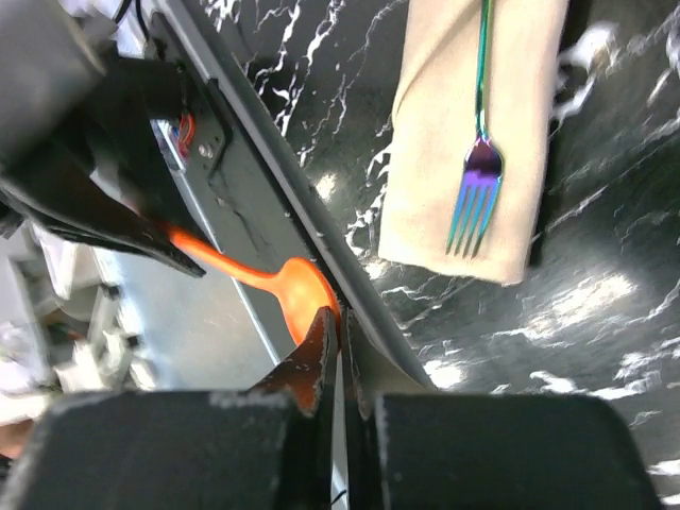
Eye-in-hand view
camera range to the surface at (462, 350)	0.270 m.
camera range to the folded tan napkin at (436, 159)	0.234 m.
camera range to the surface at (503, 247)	0.213 m.
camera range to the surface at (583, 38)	0.191 m.
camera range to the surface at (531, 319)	0.234 m.
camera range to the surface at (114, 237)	0.184 m.
